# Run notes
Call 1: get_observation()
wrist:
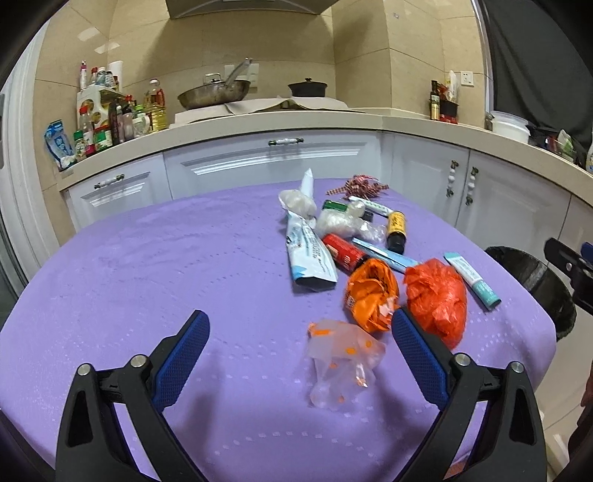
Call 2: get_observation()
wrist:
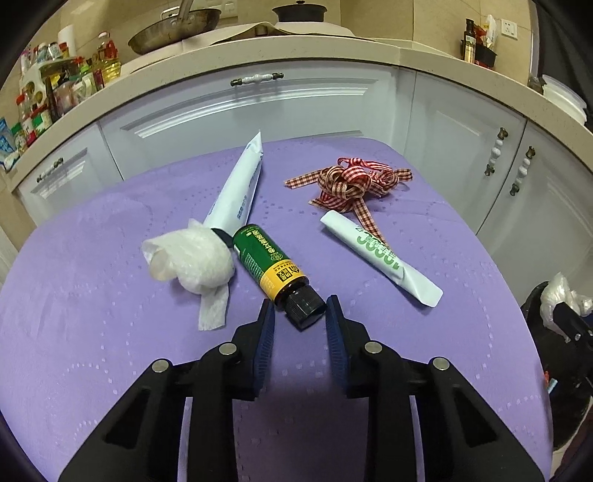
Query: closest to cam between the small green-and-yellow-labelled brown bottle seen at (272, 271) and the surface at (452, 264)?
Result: the small green-and-yellow-labelled brown bottle seen at (272, 271)
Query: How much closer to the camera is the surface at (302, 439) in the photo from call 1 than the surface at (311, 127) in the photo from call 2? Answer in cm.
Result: 44.7 centimeters
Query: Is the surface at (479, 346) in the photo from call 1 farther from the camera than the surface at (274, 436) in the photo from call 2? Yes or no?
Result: yes
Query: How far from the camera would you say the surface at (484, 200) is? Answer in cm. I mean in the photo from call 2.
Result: 39.4 centimeters
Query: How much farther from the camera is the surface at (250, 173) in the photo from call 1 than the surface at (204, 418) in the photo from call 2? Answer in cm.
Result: 65.0 centimeters
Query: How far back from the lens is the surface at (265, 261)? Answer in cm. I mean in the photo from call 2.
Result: 12.7 centimeters
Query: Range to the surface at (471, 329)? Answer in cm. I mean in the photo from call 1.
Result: 14.2 centimeters
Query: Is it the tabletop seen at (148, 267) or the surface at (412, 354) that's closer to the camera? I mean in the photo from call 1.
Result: the surface at (412, 354)
